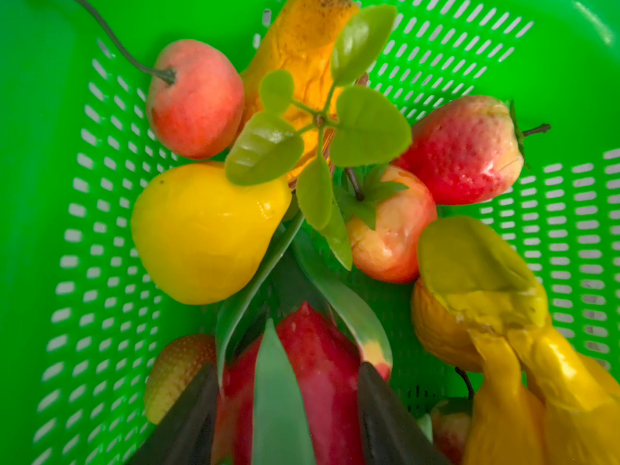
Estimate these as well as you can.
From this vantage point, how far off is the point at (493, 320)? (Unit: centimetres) 11.4 centimetres
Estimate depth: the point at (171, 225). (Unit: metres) 0.093 metres
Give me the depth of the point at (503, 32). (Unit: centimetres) 13.7 centimetres
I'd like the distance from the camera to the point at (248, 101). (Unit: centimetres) 11.8 centimetres
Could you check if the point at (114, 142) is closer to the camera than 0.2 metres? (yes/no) Yes
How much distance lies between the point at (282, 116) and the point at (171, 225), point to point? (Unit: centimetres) 5.7 centimetres
